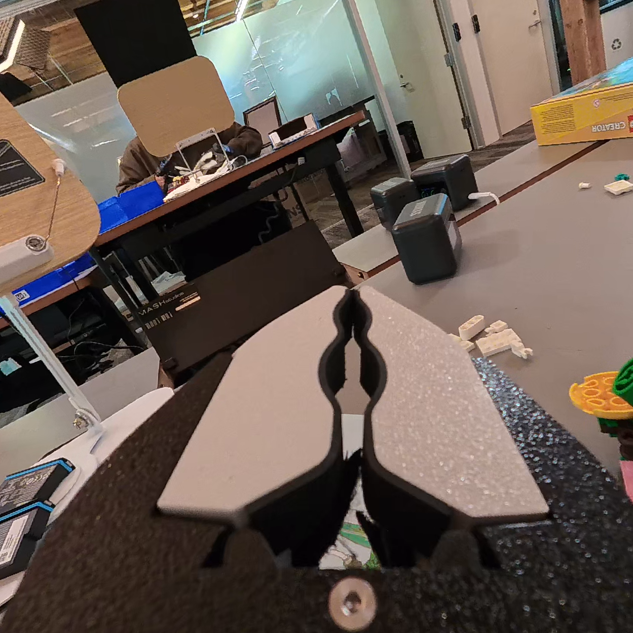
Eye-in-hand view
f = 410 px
Looking through the camera, point (x=259, y=26) is about 11.4ft away.
By my estimate, point (x=435, y=124) is 15.5ft from the camera.
The segment joining point (x=377, y=282) and point (x=259, y=26) has a length of 12.8ft.
Ranking point (x=184, y=510) and point (x=507, y=79) by depth, the farther comes out as point (x=507, y=79).
Looking through the camera, point (x=377, y=282) is about 1.4ft away.
Relative to the camera, point (x=139, y=102) sits at a depth of 4.6ft.
The distance from the camera to point (x=201, y=122) is 5.0ft.
Going straight from point (x=435, y=124) to point (x=507, y=79) covers 2.8ft.
